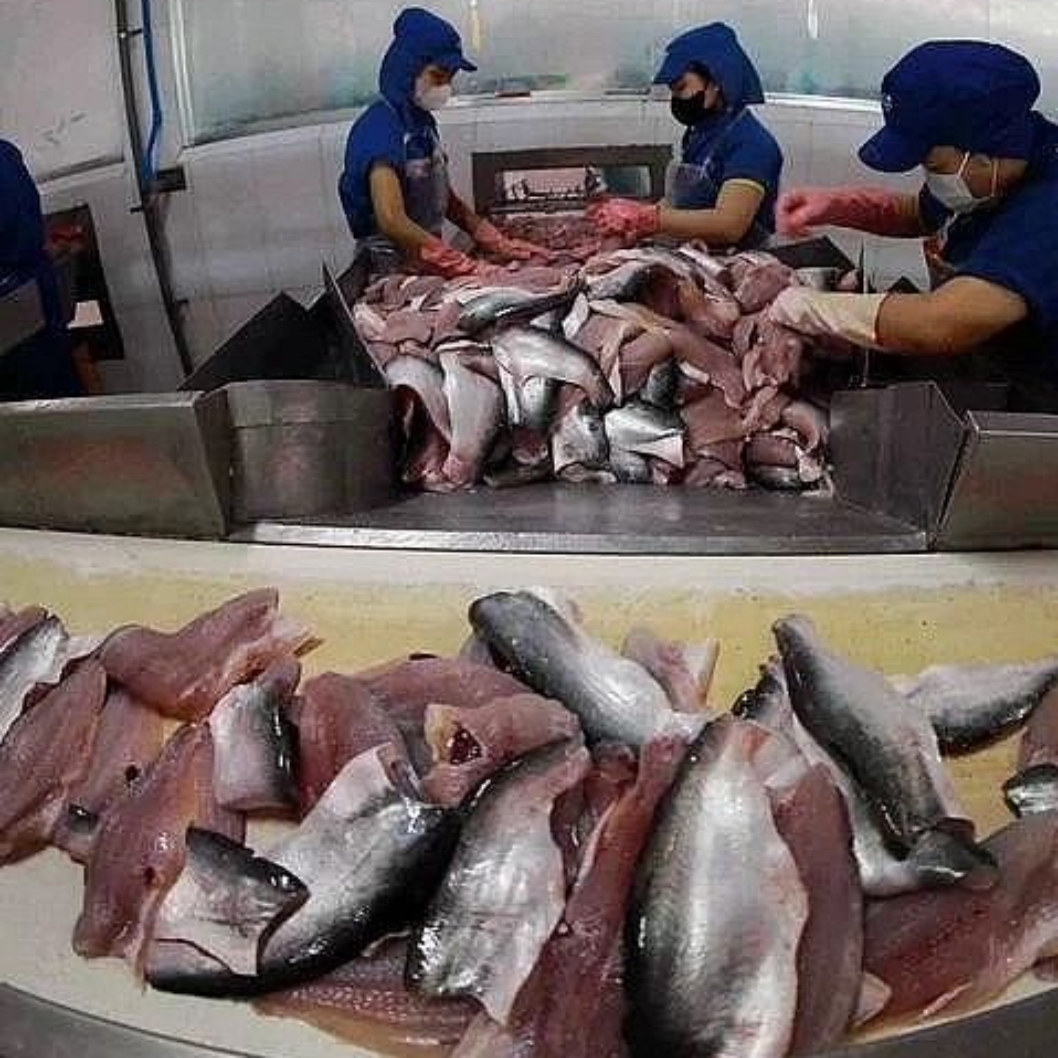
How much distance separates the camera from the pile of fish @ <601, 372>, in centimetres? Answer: About 275 centimeters.
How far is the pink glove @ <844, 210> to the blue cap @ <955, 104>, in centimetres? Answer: About 31 centimeters.
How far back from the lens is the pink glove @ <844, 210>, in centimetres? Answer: About 258 centimeters.
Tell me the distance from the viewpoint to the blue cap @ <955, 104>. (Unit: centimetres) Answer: About 233 centimeters.
